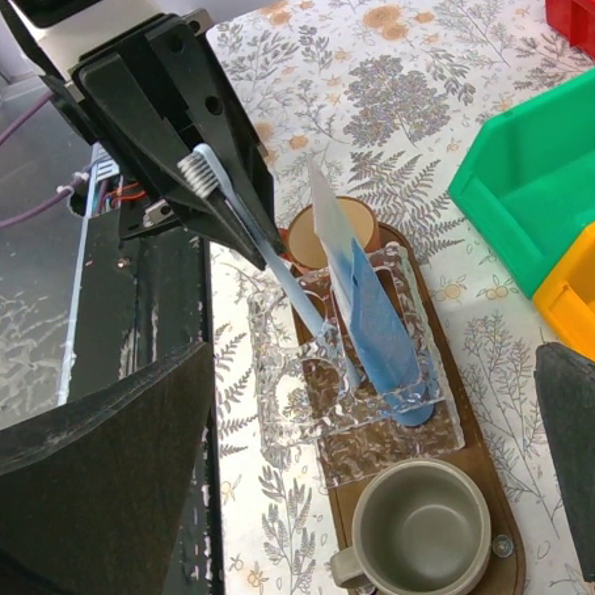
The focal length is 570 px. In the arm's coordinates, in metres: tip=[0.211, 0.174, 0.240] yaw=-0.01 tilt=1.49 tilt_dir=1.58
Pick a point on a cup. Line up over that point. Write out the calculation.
Cup: pixel (418, 552)
Going straight down, the gripper lands at: (461, 524)
Offset right in the image: about -0.024 m
Offset up in the image: about -0.012 m
Image right, in the arm's axes = (cos(yaw), sin(yaw)) = (cos(-0.01), sin(-0.01)) = (1.000, -0.010)
Image up, in the arm's axes = (-sin(yaw), cos(yaw)) = (0.010, 1.000)
Move = offset right * image right + offset up * image up = -0.024 * (1.000, -0.010) + (-0.012) * (0.010, 1.000) = (-0.024, -0.012) m
New position = tip + move = (0.211, 0.174) + (-0.024, -0.012) = (0.187, 0.162) m
Length of the move = sqrt((-0.024)^2 + (-0.012)^2) = 0.027 m
Lined up before moving (within 0.02 m)? 0.027 >= 0.02, so no
